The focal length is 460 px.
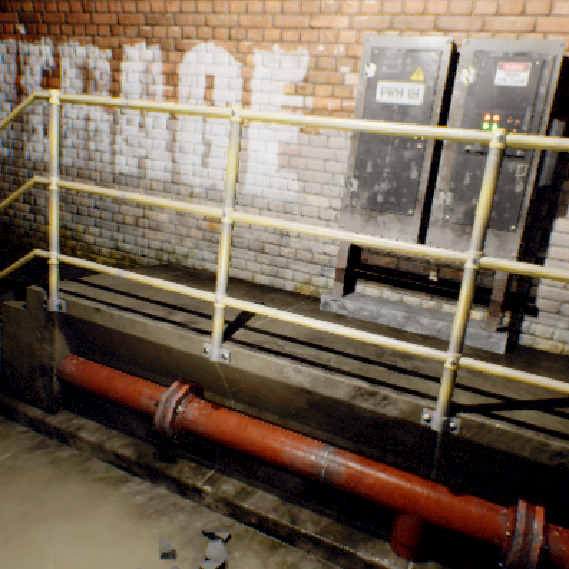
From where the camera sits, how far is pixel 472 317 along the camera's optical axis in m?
3.27

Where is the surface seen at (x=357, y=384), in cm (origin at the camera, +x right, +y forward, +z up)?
(37, 226, -50)

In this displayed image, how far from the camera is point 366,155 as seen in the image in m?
3.12

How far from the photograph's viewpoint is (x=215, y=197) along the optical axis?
13.5ft

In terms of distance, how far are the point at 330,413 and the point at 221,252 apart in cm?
104

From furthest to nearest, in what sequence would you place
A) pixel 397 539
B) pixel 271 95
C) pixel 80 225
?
1. pixel 80 225
2. pixel 271 95
3. pixel 397 539

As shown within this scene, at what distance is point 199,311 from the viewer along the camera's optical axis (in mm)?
3118

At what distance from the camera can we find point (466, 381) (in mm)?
2419

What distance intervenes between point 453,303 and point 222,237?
1849mm

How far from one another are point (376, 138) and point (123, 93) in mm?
2568

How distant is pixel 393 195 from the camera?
121 inches

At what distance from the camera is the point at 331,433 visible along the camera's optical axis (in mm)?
2632

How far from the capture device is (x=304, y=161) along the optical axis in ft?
12.0

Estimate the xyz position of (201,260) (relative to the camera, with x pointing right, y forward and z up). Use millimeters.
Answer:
(-747, 4308, 224)

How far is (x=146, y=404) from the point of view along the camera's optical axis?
9.65ft

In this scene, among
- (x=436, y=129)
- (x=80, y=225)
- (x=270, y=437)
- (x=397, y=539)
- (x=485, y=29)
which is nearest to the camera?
(x=436, y=129)

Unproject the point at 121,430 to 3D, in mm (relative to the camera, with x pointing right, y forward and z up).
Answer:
(-1085, 3210, -984)

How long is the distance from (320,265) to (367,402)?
1.69 metres

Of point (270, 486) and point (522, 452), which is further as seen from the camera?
point (270, 486)

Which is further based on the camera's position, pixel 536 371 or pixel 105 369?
pixel 105 369

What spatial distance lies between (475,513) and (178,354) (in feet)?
5.95

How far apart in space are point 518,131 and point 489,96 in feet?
0.90

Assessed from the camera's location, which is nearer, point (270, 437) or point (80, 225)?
point (270, 437)
